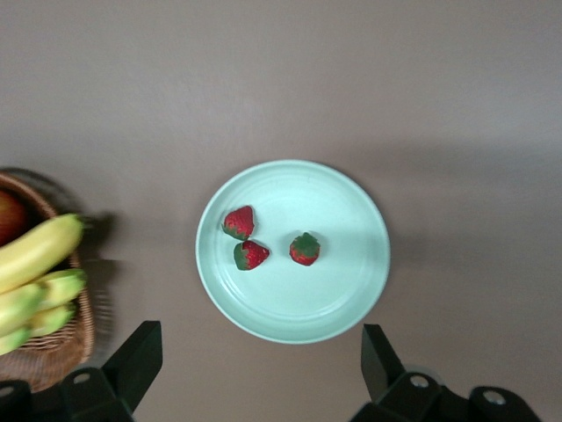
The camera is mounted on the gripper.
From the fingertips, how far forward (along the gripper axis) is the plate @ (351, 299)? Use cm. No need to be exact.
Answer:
The plate @ (351, 299) is 20 centimeters ahead.
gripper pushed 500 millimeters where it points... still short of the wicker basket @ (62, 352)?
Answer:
No
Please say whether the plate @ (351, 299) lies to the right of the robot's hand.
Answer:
Yes
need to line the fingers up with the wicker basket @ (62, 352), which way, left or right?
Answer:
Left, judging by the image.
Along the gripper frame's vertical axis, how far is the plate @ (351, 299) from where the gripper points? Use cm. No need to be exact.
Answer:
You'd move 5 centimeters down.
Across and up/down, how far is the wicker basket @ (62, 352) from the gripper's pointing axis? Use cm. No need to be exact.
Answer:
Move 27 centimeters left and 13 centimeters down.
